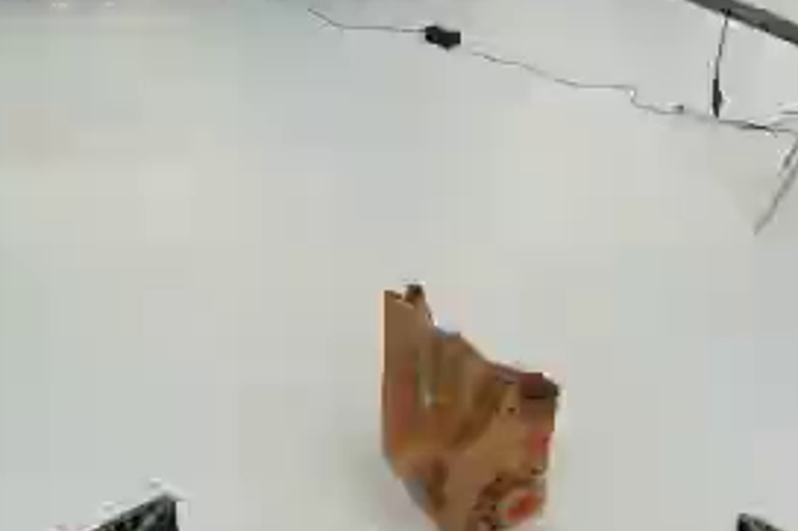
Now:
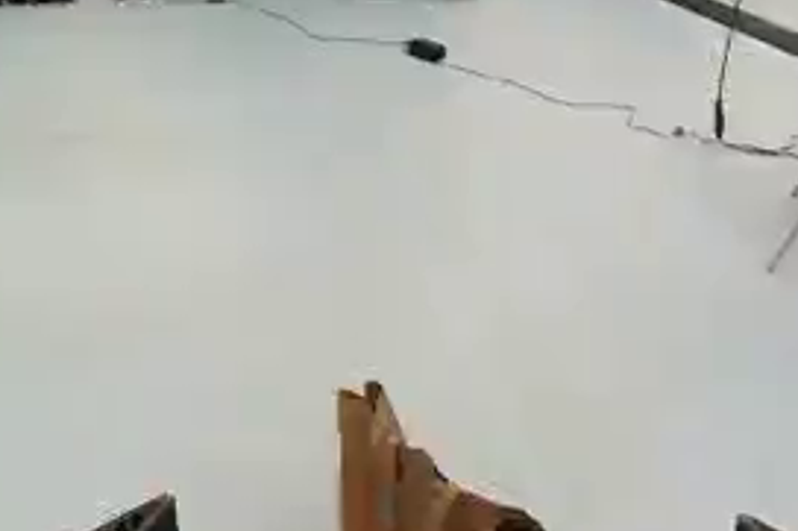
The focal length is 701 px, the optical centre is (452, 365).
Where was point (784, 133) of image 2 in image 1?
[776, 110]
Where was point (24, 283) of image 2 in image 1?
[86, 234]
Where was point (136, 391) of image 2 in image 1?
[193, 321]
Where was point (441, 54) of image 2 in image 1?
[456, 40]
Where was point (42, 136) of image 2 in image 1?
[89, 111]
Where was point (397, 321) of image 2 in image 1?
[422, 267]
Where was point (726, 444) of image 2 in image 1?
[714, 367]
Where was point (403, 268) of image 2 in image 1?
[425, 224]
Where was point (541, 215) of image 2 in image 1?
[550, 181]
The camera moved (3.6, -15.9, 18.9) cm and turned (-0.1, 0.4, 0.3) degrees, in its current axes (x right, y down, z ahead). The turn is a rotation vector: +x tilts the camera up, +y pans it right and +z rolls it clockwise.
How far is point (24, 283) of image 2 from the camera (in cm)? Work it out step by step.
In image 1: (86, 234)
Lens distortion: small
Corrected for the turn = (86, 234) rotated by (0.1, -0.4, -0.3) degrees = (79, 234)
Disparity in x = 79 - 24 = 55 px
Pixels from centre = 79 - 452 = -373 px
Depth = (focal length · move right - pixels from centre · move ahead) / disparity = (701 · 3.6 - (-373) · 18.9) / 55 = (2523.6 - (-7049.7)) / 55 = 9573.3 / 55 = 174.1 cm
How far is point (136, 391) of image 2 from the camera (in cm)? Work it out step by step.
In image 1: (193, 321)
Lens distortion: small
Corrected for the turn = (193, 321) rotated by (0.1, -0.4, -0.3) degrees = (187, 321)
Disparity in y = 321 - 391 = -70 px
Pixels from centre = 321 - 365 = -44 px
Depth = (focal length · move down - pixels from centre · move ahead) / disparity = (701 · (-15.9) - (-44) · 18.9) / (-70) = (-11145.9 - (-831.6)) / (-70) = -10314.3 / (-70) = 147.3 cm
